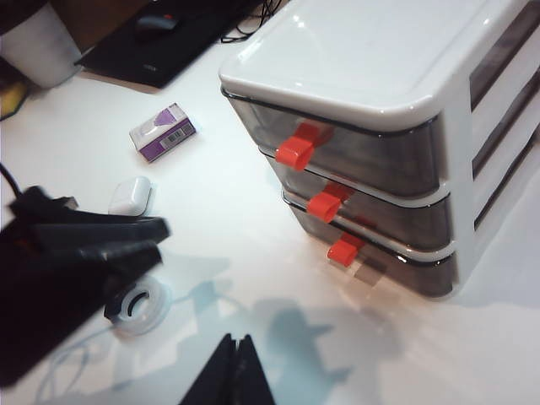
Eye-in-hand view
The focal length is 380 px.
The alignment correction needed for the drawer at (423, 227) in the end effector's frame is 83 mm to the right and 32 mm down.
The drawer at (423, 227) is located 134 mm from the end effector's fingertips.
